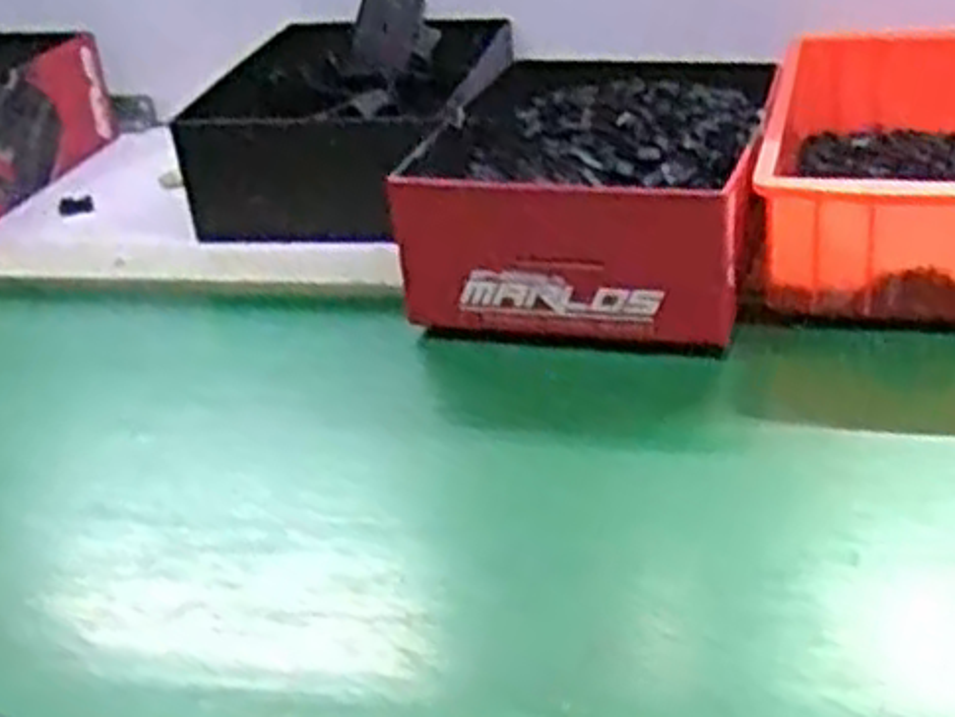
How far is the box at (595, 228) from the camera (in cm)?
78.4
